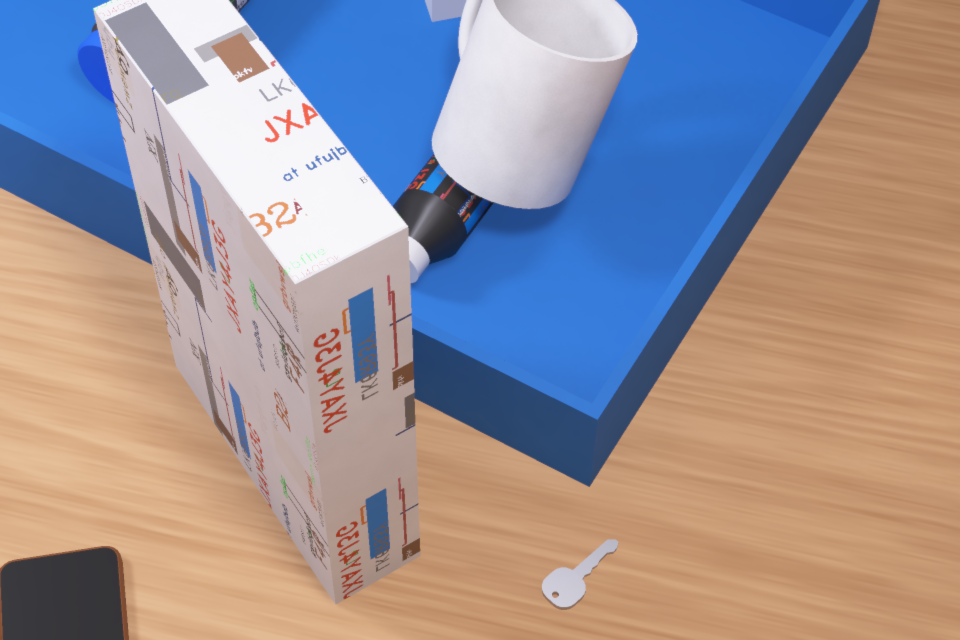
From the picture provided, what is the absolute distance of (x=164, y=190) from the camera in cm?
90.5

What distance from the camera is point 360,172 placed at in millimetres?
801

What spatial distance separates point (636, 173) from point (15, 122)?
1.285ft

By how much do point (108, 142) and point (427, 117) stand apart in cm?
20.9

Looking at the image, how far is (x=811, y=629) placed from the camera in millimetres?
1015

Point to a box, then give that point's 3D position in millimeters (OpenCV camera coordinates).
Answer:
(274, 280), at (-89, -17, 796)

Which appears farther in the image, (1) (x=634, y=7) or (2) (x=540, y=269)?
(1) (x=634, y=7)

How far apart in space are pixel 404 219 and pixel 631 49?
174 mm

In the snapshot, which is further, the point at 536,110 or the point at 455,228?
the point at 455,228

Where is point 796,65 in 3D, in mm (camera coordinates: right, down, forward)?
(214, -172, 1247)

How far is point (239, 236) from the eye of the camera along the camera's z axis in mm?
814

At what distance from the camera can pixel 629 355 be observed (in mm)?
1027

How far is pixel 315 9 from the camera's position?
1.272 metres

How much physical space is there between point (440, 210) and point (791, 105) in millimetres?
226

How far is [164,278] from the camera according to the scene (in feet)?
3.317

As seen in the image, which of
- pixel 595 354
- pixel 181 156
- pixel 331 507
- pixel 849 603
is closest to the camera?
pixel 181 156

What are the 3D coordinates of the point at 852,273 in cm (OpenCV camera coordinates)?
(23.3, -2.9, 115.3)

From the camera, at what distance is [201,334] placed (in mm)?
994
